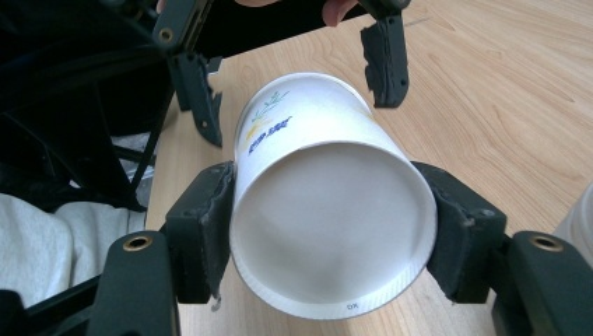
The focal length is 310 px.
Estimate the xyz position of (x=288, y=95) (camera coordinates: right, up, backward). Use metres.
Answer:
(-0.002, 0.023, -0.098)

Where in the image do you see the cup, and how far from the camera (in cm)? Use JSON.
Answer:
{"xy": [329, 210], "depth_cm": 7.5}

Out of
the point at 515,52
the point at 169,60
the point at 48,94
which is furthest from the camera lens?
the point at 515,52

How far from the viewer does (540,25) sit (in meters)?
0.36

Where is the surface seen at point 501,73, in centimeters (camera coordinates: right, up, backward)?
(21.7, 10.0, -31.9)

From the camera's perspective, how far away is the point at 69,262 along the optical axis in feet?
0.82

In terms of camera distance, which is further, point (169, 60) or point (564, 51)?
point (564, 51)

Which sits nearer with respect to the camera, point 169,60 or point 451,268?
point 451,268

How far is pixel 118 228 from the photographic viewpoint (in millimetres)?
325

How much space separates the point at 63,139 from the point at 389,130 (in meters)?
0.39

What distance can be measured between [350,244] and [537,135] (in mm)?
265

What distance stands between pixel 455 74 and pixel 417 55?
61 mm

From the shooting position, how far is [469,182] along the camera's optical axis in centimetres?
23.9

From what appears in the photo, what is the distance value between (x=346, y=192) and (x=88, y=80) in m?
0.35

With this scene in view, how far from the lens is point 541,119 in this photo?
266 mm

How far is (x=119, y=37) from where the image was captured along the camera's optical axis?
30.8 centimetres

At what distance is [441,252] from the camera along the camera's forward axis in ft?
0.26

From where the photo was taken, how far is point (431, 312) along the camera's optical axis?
0.18 m
